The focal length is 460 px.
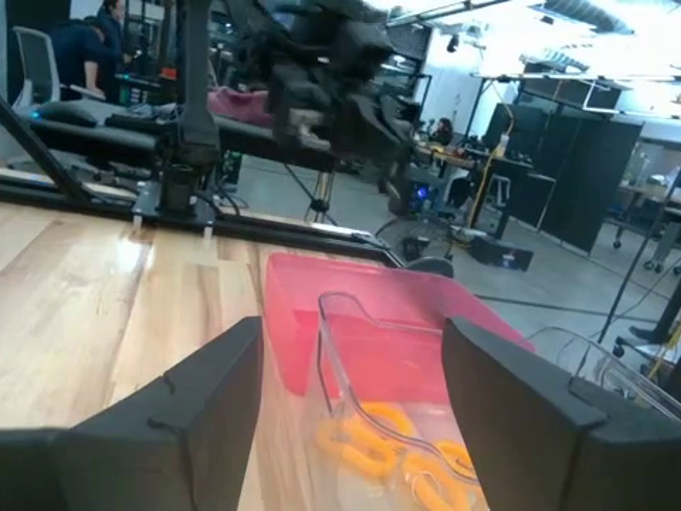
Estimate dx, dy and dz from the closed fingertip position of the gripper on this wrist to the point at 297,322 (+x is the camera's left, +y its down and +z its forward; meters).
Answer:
(0.042, 0.039, 0.289)

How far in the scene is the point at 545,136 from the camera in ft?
17.27

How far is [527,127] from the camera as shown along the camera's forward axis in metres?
5.14

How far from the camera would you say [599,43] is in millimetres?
5022

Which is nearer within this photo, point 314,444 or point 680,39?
point 314,444

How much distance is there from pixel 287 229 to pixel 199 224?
16.8cm

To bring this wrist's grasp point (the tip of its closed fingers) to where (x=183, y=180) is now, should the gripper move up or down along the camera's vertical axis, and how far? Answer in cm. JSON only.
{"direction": "up", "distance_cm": 13.5}

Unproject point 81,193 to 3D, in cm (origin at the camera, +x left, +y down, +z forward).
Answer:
(38.5, -9.2, 65.7)

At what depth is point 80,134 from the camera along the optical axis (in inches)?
37.13

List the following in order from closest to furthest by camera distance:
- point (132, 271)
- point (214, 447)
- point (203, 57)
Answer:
1. point (214, 447)
2. point (132, 271)
3. point (203, 57)

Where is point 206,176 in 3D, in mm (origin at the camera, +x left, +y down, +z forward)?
(217, -127, 727)

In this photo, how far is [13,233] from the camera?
542mm

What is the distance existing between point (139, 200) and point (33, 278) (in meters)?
0.27

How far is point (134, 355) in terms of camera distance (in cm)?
38.7

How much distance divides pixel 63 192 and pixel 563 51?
5.75 meters

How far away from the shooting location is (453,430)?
1.347ft

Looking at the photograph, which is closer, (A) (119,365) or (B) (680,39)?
(A) (119,365)

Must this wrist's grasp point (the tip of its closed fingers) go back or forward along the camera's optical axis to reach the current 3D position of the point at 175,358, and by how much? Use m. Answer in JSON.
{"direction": "forward", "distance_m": 0.291}

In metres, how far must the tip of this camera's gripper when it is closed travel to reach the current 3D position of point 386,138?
0.35

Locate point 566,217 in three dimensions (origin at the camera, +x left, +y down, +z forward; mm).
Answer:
(-2490, -414, 5206)

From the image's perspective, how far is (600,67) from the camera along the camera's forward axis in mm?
5096

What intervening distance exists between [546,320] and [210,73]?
318.3cm

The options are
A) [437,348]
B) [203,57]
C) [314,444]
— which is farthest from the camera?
[203,57]

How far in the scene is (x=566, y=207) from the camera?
521.5 cm

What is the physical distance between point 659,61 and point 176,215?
5.80m

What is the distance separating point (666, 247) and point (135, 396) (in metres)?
6.52

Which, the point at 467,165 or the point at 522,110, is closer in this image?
the point at 467,165
